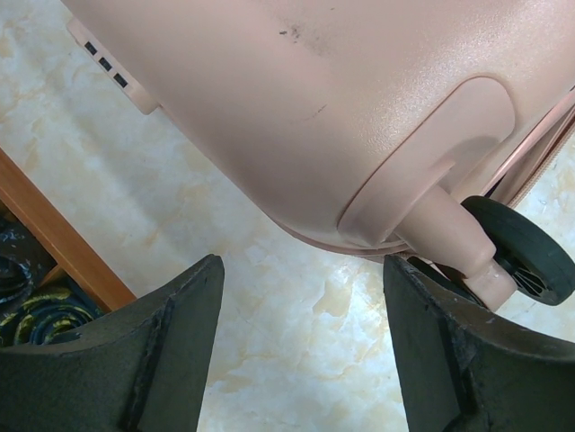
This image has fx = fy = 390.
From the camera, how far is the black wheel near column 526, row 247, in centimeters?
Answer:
Looks like 13.2cm.
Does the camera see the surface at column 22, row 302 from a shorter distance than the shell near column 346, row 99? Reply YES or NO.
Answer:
NO
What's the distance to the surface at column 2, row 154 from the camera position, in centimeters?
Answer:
Approximately 34.4cm.
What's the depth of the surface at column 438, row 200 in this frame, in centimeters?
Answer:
I'd estimate 13.1cm.
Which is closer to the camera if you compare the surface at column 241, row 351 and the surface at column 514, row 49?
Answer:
That would be the surface at column 514, row 49.
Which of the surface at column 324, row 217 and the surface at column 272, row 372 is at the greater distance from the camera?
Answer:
The surface at column 272, row 372, it's more distant.
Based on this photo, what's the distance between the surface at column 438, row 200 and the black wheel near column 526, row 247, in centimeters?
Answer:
It's about 3.6cm.
